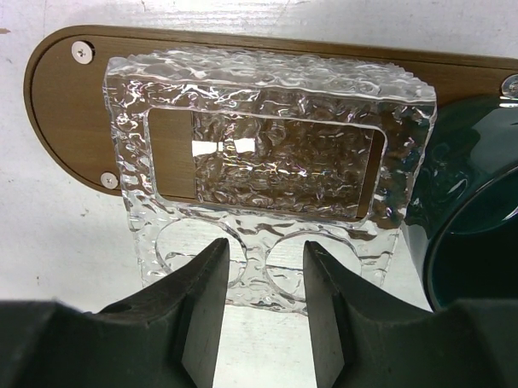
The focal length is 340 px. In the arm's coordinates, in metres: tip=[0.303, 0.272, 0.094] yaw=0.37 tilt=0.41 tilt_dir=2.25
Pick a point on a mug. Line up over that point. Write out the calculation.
Mug: pixel (474, 229)
Spot straight below the gripper: (264, 245)
Gap right in the image: about 0.115 m
Gap up in the image: about -0.017 m, after correcting for the viewing angle (in raw pixels, the point is above the landing spot)
Image right, in the arm's axes = (cos(yaw), sin(yaw)) = (cos(0.37), sin(0.37)) = (0.932, 0.362)
Image up, in the arm's axes = (-sin(yaw), cos(yaw)) = (-0.362, 0.932)
Move = gap right * image right + gap up * image up = 0.115 * (0.932, 0.362) + (-0.017) * (-0.362, 0.932) = (0.113, 0.026) m
New position = tip + move = (0.303, 0.272) + (0.113, 0.026) = (0.416, 0.298) m
Distance to move = sqrt(0.113^2 + 0.026^2) = 0.116 m
Lined up already (within 0.02 m)? 0.116 >= 0.02, so no
